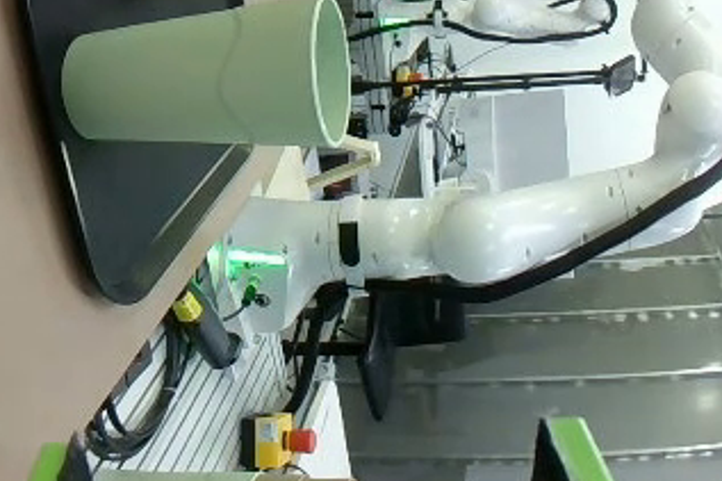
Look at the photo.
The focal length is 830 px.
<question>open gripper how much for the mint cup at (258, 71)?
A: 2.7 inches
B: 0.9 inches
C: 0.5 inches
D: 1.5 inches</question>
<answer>A</answer>
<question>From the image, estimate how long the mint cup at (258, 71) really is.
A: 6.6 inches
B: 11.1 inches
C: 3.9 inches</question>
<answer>A</answer>
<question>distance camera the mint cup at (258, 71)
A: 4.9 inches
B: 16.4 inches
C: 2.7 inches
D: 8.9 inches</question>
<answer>B</answer>
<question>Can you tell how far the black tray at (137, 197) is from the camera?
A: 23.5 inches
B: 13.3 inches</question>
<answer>A</answer>
